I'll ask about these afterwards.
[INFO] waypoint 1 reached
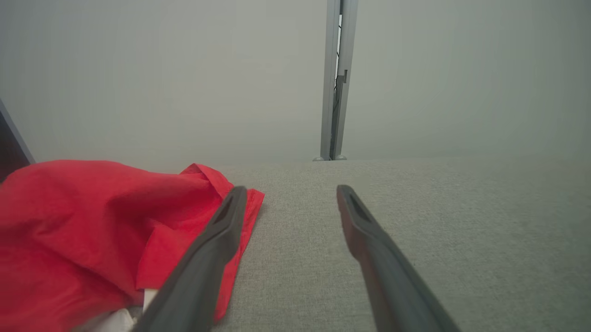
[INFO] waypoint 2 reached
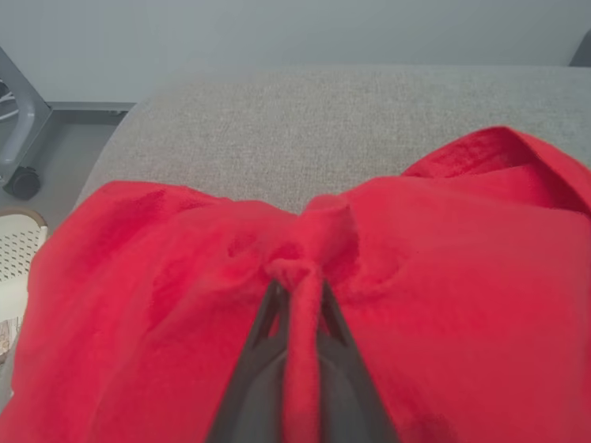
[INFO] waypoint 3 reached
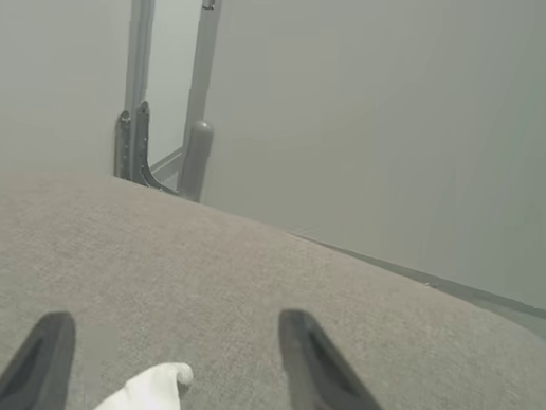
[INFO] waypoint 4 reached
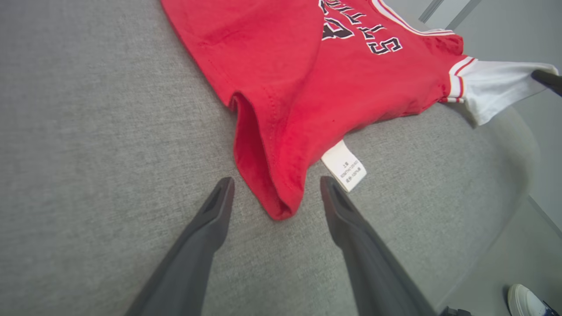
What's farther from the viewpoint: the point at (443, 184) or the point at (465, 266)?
The point at (443, 184) is further.
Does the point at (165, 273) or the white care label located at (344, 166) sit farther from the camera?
The white care label located at (344, 166) is more distant.
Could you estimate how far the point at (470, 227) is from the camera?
Approximately 17.9 cm.
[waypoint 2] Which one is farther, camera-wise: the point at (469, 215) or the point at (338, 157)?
The point at (338, 157), it's more distant.
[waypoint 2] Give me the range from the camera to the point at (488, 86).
It's about 29.3 cm away.
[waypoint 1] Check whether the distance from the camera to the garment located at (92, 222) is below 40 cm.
yes
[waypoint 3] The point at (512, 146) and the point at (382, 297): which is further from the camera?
The point at (512, 146) is more distant.
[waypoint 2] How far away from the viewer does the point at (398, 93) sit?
That's 29.9 cm.
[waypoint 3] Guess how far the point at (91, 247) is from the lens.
The camera is 33.9 cm from the point at (91, 247).
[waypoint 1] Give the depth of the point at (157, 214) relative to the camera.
About 21.8 cm.
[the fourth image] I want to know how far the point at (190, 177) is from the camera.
Approximately 11.2 cm.
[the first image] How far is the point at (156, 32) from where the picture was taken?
55.3 cm, roughly.
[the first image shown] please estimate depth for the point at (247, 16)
Roughly 54.4 cm from the viewpoint.
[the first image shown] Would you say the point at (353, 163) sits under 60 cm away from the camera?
yes
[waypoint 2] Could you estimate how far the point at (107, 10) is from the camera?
Its depth is about 59.8 cm.
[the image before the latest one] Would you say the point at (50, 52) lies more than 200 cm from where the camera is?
no
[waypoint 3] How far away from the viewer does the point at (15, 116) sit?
72.9 cm from the camera.
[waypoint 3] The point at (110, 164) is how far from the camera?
It's 99.5 cm away.
